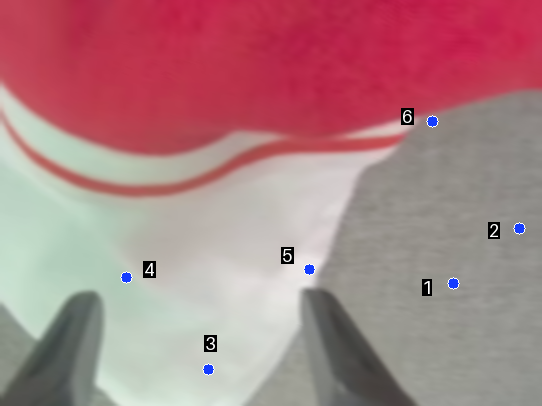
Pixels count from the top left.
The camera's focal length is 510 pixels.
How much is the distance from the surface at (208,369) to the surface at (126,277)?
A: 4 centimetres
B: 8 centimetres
A
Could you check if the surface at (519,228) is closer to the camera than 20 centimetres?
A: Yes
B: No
A
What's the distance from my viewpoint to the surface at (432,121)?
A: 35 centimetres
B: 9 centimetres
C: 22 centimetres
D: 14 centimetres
D
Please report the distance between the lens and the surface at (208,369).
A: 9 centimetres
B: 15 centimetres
B
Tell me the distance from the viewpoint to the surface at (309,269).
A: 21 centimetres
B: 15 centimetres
B
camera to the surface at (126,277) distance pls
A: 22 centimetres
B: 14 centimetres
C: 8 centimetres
B
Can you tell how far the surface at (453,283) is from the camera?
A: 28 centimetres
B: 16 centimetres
B
